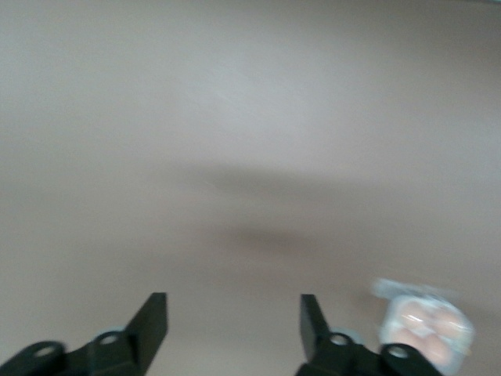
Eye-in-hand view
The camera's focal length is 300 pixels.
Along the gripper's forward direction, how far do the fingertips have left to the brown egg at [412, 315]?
Approx. 27.6 cm

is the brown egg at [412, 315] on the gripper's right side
Yep

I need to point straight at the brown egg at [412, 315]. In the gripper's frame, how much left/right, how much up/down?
Right 25.0 cm, down 14.8 cm

